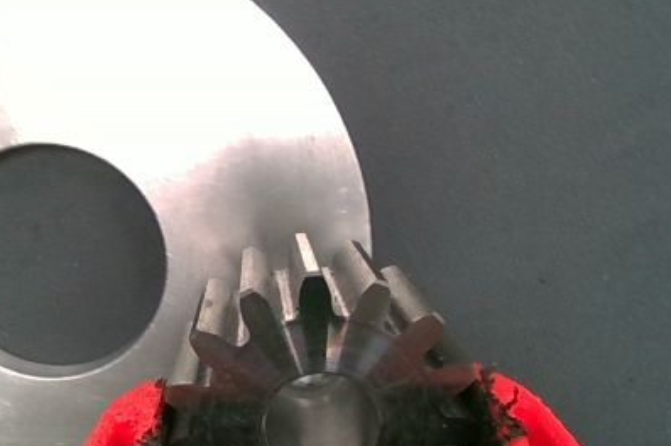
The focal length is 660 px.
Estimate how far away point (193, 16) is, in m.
0.13
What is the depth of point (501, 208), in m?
0.15
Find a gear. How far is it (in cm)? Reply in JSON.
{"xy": [308, 406], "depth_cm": 8.7}
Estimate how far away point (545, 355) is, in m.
0.15
